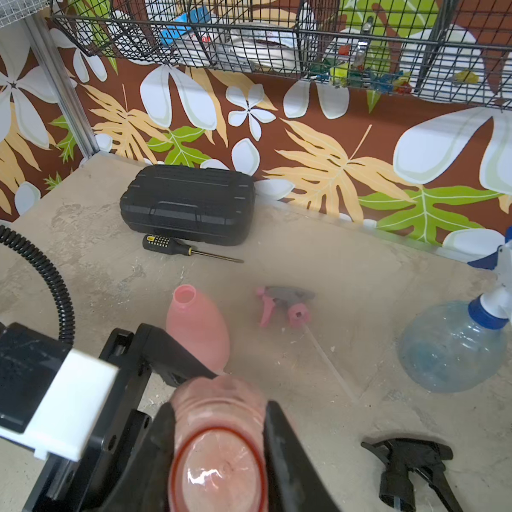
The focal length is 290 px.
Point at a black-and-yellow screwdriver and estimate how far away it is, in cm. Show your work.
Position in the image: (163, 242)
Edges: (142, 241), (242, 260)
Size in the image = sqrt((242 - 142)**2 + (260 - 241)**2) = 102 px
Real size ~ 18.8 cm
Distance from the camera = focal length * real size / size in the image = 290 * 18.8 / 102 = 53.5 cm
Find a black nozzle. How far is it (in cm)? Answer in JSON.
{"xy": [403, 468], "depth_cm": 30.9}
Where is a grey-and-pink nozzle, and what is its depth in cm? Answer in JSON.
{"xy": [292, 295], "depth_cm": 44.8}
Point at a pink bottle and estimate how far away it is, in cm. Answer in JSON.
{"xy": [199, 328], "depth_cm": 33.5}
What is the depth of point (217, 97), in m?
0.536
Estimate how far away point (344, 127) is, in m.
0.463
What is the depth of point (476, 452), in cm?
32.6
